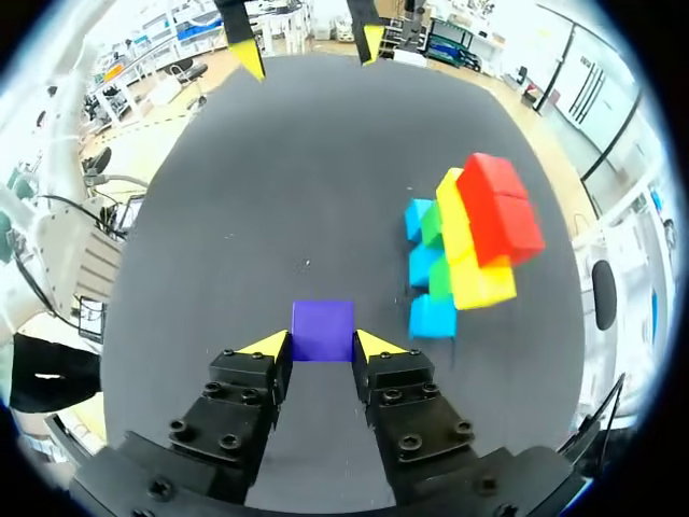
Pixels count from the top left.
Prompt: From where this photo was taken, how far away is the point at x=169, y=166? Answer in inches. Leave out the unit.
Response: 9.9

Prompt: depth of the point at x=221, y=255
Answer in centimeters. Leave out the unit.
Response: 20.2

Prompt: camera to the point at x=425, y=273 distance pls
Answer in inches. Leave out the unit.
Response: 6.7

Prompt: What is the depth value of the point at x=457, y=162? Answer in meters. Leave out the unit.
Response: 0.258

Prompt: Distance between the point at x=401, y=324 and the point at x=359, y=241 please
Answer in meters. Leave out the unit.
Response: 0.084

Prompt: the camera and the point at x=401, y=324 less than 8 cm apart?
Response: no

